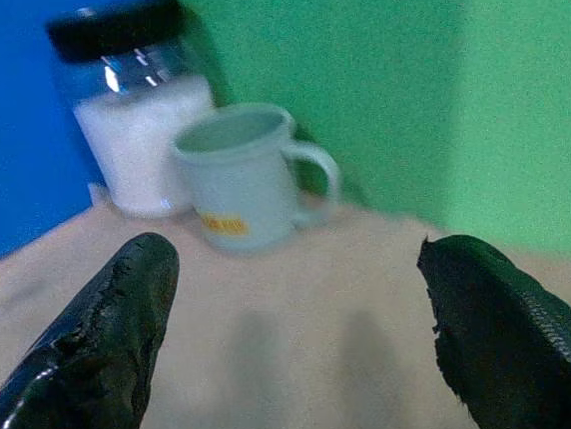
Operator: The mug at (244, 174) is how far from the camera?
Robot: The camera is 0.253 m from the mug at (244, 174).
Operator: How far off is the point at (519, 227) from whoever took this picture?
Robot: About 0.250 m.
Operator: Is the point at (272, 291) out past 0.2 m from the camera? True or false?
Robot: true
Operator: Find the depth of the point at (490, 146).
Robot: Depth: 0.235 m.
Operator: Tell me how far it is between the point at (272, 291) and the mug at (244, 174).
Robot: I'd say 0.075 m.
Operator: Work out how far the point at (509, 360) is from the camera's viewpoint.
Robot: Close to 0.070 m.
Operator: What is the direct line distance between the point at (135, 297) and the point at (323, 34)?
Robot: That's roughly 0.237 m.
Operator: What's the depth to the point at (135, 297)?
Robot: The depth is 0.075 m.
